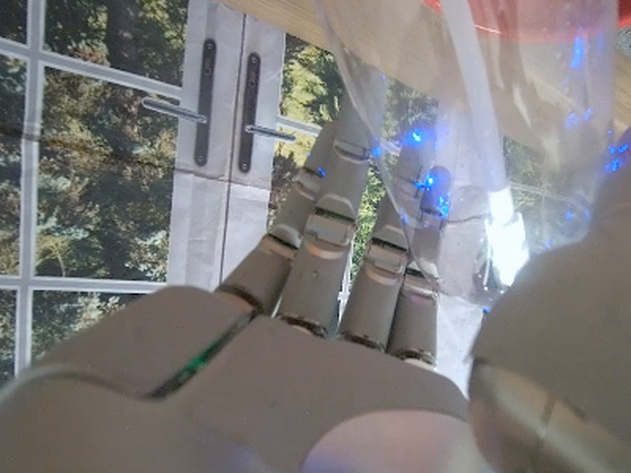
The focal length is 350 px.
Question: Report the depth value at pixel 43,38.
(a) 40.7 cm (b) 22.0 cm
Answer: (a) 40.7 cm

Question: Report the depth value at pixel 114,49.
(a) 42.0 cm (b) 20.2 cm
Answer: (a) 42.0 cm

Question: Report the depth value at pixel 261,62.
(a) 29.5 cm (b) 45.6 cm
Answer: (b) 45.6 cm

Question: Report the depth value at pixel 209,196.
(a) 481.5 cm (b) 99.6 cm (c) 45.3 cm (d) 219.0 cm
Answer: (c) 45.3 cm

Question: Report the depth value at pixel 175,167.
(a) 13.7 cm (b) 44.3 cm (c) 24.6 cm
Answer: (b) 44.3 cm

Question: Report the depth value at pixel 51,152.
(a) 41.3 cm (b) 19.0 cm (c) 8.8 cm (d) 89.6 cm
Answer: (a) 41.3 cm

Question: How far from the camera would you say pixel 85,131 is?
(a) 41.9 cm (b) 19.3 cm (c) 198.3 cm (d) 91.2 cm
Answer: (a) 41.9 cm

Question: how far pixel 85,131 from pixel 175,167
(a) 17.7 cm (b) 3.7 cm (c) 8.1 cm (d) 38.6 cm
Answer: (c) 8.1 cm

